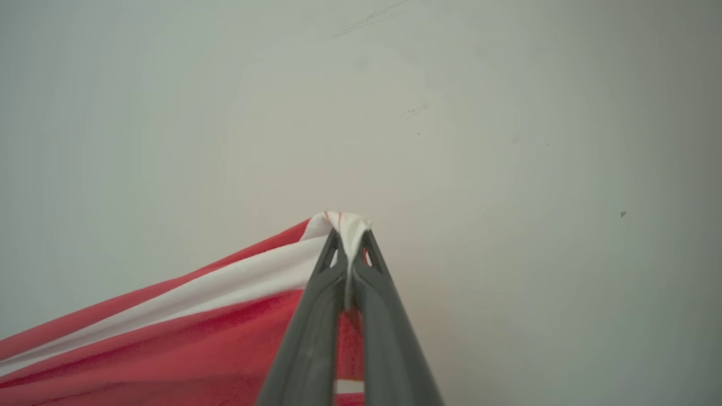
What is the depth value of the spot at pixel x=558, y=185? Answer in a sentence.
=> The camera's distance to the spot at pixel x=558, y=185 comes out to 34.9 cm.
Please determine whether the spot at pixel x=535, y=370 is closer to the camera than the spot at pixel x=652, y=198. Return a boolean.
=> False
Let me know whether the spot at pixel x=428, y=314 is farther from the camera than 100 cm. Return a boolean.
=> False
Report the depth value at the spot at pixel x=486, y=231. Answer in a sentence.
=> As far as I can tell, the spot at pixel x=486, y=231 is 37.8 cm from the camera.
How far into the scene is the spot at pixel x=462, y=263, counting from the camera? Answer in a sentence.
=> Relative to the camera, the spot at pixel x=462, y=263 sits at a depth of 38.8 cm.
